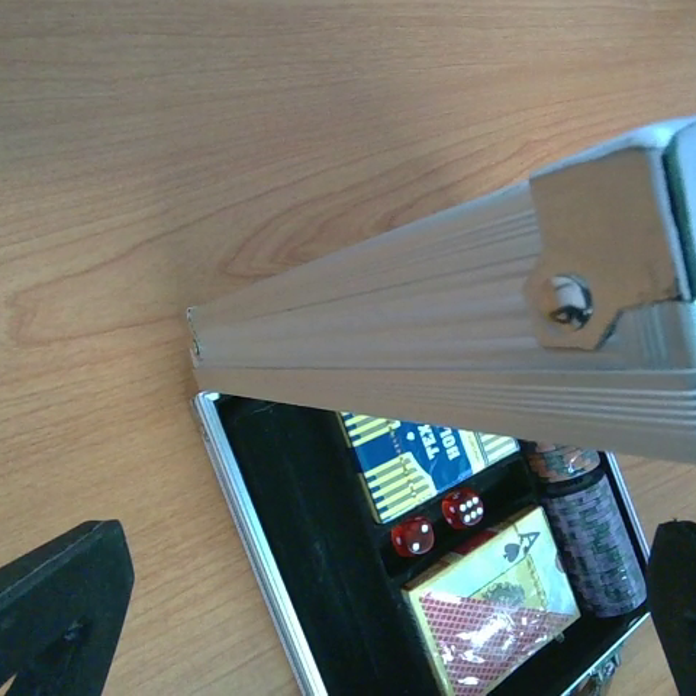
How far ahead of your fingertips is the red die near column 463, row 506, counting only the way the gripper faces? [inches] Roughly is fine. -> Looks like 6 inches.
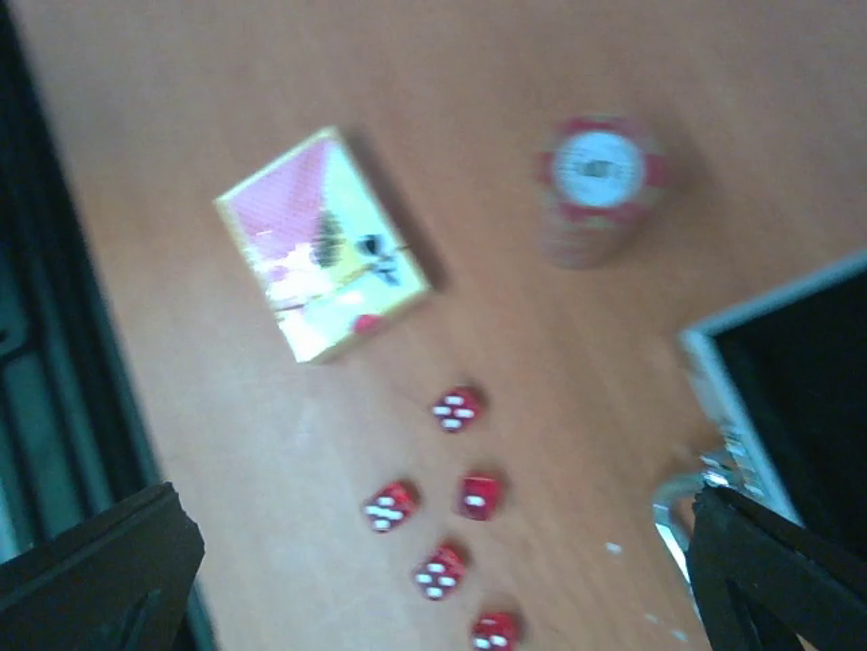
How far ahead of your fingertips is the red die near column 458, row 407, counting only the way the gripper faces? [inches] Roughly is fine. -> Looks like 5 inches.
